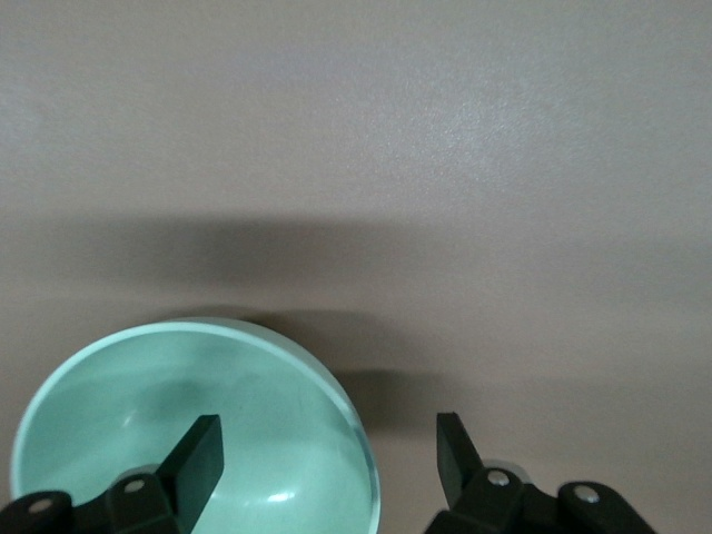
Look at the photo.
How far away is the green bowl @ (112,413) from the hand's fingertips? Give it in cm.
10.0
